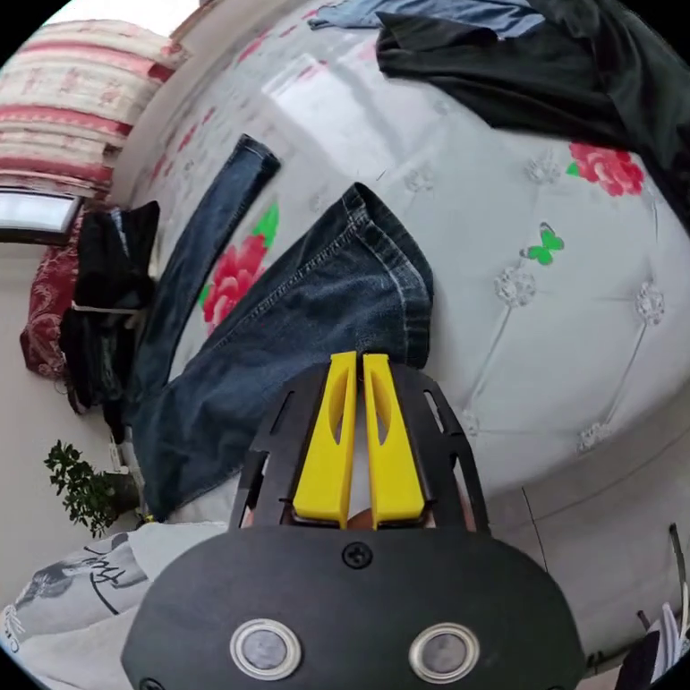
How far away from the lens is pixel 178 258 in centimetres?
46.7

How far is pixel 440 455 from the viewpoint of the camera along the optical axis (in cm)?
6.9

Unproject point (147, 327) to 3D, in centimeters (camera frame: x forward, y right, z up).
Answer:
(53.9, -51.9, 5.2)

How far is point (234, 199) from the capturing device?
1.183ft

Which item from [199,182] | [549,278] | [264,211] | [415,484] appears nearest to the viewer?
[415,484]

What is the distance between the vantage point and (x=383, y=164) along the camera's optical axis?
8.69 inches

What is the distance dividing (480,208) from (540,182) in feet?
0.204

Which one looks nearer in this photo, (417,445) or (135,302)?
(417,445)

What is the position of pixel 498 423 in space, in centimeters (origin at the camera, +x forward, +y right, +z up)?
(15.7, 11.2, -5.6)

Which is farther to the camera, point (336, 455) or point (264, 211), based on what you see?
point (264, 211)

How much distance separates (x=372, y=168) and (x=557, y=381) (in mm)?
258

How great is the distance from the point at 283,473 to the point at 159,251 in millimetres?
822

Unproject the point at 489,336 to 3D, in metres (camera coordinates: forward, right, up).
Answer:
(0.165, 0.106, 0.008)

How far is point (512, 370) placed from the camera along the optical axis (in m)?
0.155

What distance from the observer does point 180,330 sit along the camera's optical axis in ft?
1.446

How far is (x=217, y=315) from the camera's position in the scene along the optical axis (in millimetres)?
364

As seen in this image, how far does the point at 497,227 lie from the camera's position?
0.539 ft

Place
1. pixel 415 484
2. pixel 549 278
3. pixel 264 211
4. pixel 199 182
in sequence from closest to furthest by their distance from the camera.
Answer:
pixel 415 484 < pixel 549 278 < pixel 264 211 < pixel 199 182

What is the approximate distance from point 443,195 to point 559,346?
0.506ft

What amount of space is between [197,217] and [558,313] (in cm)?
59.3

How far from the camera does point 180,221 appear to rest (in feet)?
1.725

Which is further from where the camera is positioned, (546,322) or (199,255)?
(199,255)

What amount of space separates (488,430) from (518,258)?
13.0 cm
